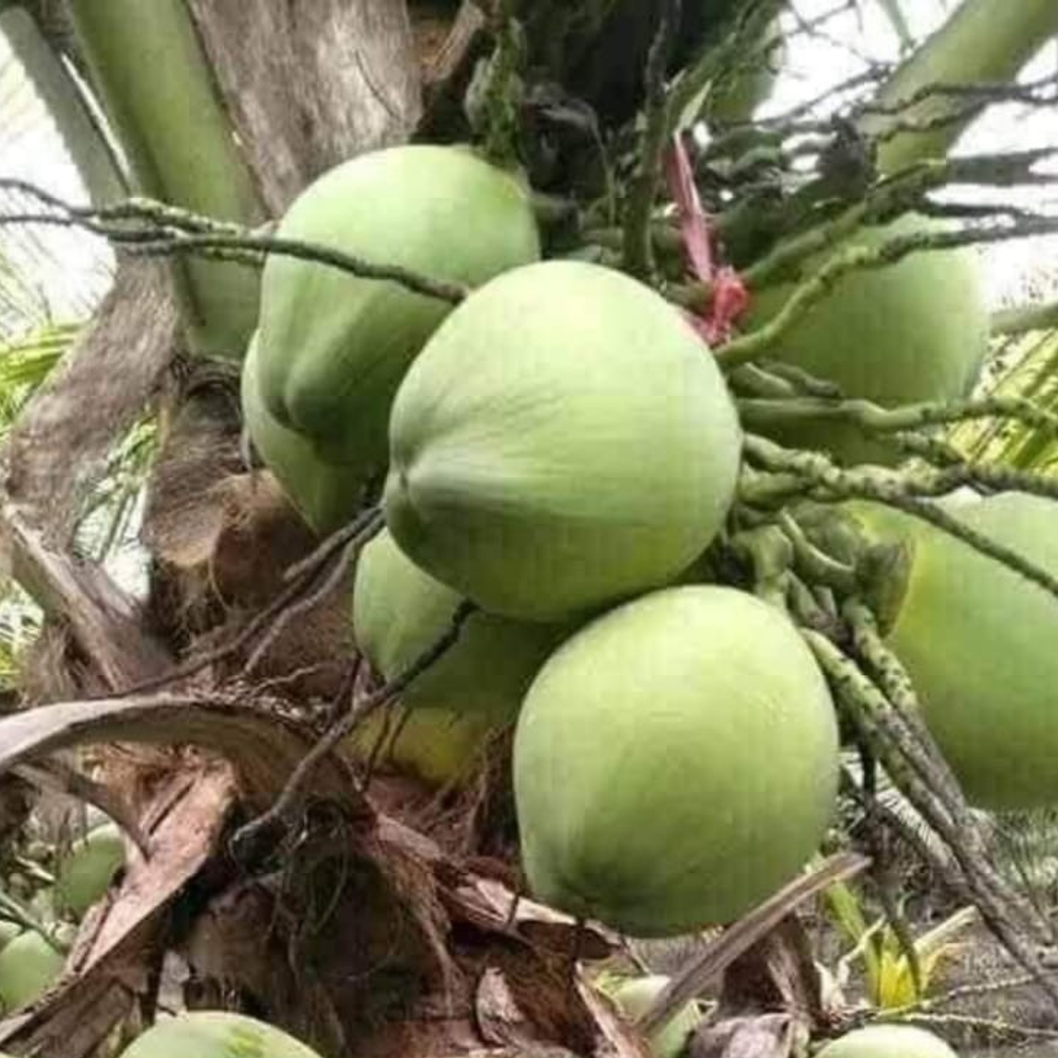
### Please give distance of the green coconut @ x=561, y=446 from pixel x=415, y=898. No need to be exact.
3 feet

### Find the distance between the green coconut @ x=561, y=446 and the camera. No need to be exact.
5 feet

### Judging by depth only, is pixel x=780, y=959 nearer to the viewer than pixel x=393, y=903? Answer yes or no.
no

### Depth to pixel x=415, y=898, please. No need to be exact.
8 feet

### Judge whether pixel x=22, y=514 lies more than 4 feet away from the camera. Answer yes or no.
yes

